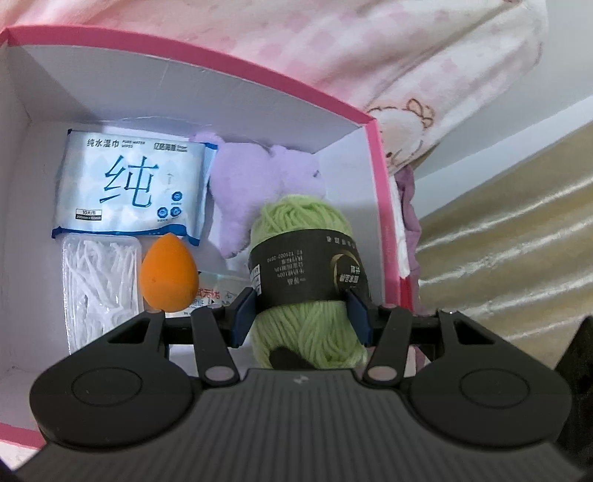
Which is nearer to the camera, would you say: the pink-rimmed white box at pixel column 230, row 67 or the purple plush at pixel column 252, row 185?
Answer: the pink-rimmed white box
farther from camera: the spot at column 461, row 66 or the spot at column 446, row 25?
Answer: the spot at column 461, row 66
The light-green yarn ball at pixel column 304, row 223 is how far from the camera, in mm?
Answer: 148 mm
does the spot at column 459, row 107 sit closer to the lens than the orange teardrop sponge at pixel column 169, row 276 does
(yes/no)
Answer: no
